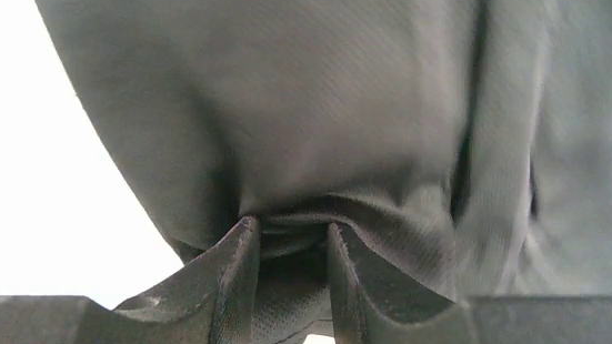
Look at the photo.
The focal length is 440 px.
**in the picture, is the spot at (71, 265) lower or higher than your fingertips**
lower

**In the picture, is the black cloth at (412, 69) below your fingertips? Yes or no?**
no

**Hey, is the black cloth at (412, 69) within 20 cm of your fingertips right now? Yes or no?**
yes

